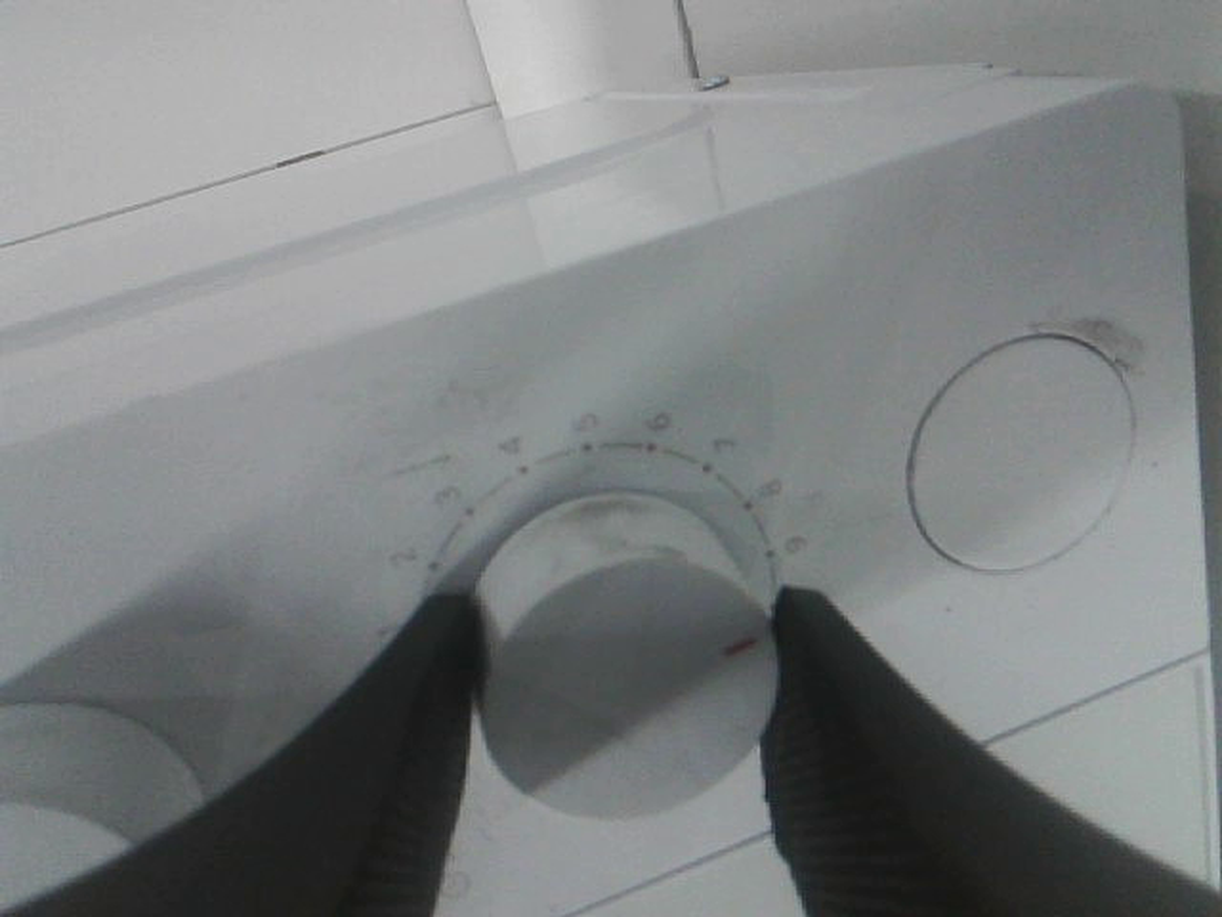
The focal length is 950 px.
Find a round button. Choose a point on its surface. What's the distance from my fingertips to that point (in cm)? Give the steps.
Where the fingertips would meet: at (613, 670), depth ≈ 12.0 cm
Round button: at (1022, 457), depth ≈ 13.5 cm
Ahead = object depth − fingertip depth = 13.5 − 12.0 = 1.5 cm
Right of the fingertips ≈ 5.7 cm
Down from the fingertips ≈ -2.6 cm
Straight-line distance = √(ahead² + right² + down²) = √(1.5² + 5.7² + (-2.6)²) = 6.4 cm
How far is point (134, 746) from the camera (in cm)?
11.4
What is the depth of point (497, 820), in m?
0.13
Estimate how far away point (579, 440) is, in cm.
11.9
